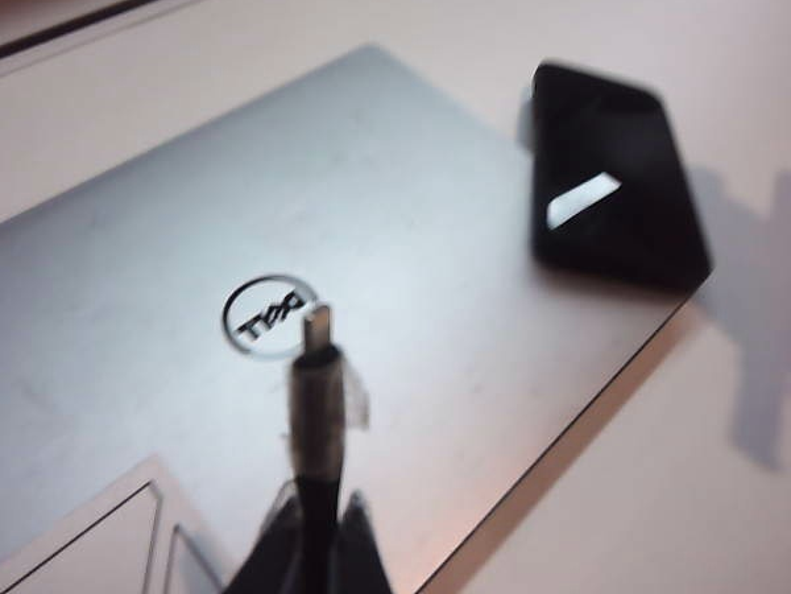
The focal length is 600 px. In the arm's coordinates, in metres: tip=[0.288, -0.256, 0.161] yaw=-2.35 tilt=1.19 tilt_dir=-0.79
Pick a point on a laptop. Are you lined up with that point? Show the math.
Laptop: at (146, 343)
Spot straight below the gripper: below the image
Offset right in the image ≈ -0.080 m
Offset up in the image ≈ 0.097 m
Image right, in the arm's axes = (cos(yaw), sin(yaw)) = (cos(-2.35), sin(-2.35)) = (-0.703, -0.711)
Image up, in the arm's axes = (-sin(yaw), cos(yaw)) = (0.711, -0.703)
Move = offset right · image right + offset up · image up = -0.080 · (-0.703, -0.711) + 0.097 · (0.711, -0.703) = (0.125, -0.011) m
Target = tip + move = (0.288, -0.256) + (0.125, -0.011) = (0.413, -0.267) m
Length of the move = √(0.125² + (-0.011)²) = 0.125 m
Lined up (within 0.02 m)? 0.125 ≥ 0.02, so no
